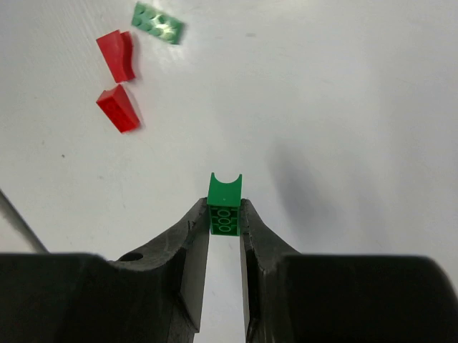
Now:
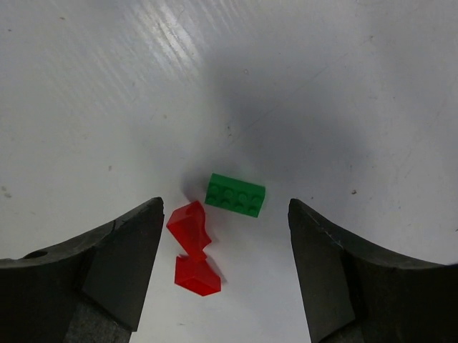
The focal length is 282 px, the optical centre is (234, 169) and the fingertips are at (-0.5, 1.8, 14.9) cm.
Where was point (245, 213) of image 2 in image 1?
[163, 38]
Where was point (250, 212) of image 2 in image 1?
[167, 38]
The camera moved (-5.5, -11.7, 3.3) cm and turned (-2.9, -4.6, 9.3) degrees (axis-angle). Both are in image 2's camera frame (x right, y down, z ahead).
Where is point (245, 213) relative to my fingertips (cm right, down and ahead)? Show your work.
Same point in image 1: (163, 38)
Lens distortion: small
With the camera's turn undone = (163, 38) rotated by (2.9, 4.6, -9.3) degrees = (164, 35)
Disparity in y = 35 - 213 = -178 px
Pixels from centre = 35 - 169 = -134 px
Depth = (focal length * move down - pixels from centre * move ahead) / disparity = (282 * (-11.7) - (-134) * 3.3) / (-178) = (-3299.4 - (-442.2)) / (-178) = -2857.2 / (-178) = 16.1 cm
Right of the camera = (x - centre x) * depth / focal length = (245 - 234) * 16.1 / 282 = 0.6 cm
Down from the camera = (y - centre y) * depth / focal length = (213 - 169) * 16.1 / 282 = 2.5 cm
Offset = (right, down, depth) - fingertips = (0.6, 2.5, 16.1) - (-0.5, 1.8, 14.9) = (1.1, 0.7, 1.2) cm
Between the fingers? maybe
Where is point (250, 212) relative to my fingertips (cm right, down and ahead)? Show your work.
Same point in image 1: (167, 38)
Lens distortion: small
With the camera's turn undone = (167, 38) rotated by (2.9, 4.6, -9.3) degrees = (168, 34)
Disparity in y = 34 - 212 = -178 px
Pixels from centre = 34 - 169 = -135 px
Depth = (focal length * move down - pixels from centre * move ahead) / disparity = (282 * (-11.7) - (-135) * 3.3) / (-178) = (-3299.4 - (-445.5)) / (-178) = -2853.9 / (-178) = 16.0 cm
Right of the camera = (x - centre x) * depth / focal length = (250 - 234) * 16.0 / 282 = 0.9 cm
Down from the camera = (y - centre y) * depth / focal length = (212 - 169) * 16.0 / 282 = 2.4 cm
Offset = (right, down, depth) - fingertips = (0.9, 2.4, 16.0) - (-0.5, 1.8, 14.9) = (1.4, 0.6, 1.1) cm
Between the fingers? maybe
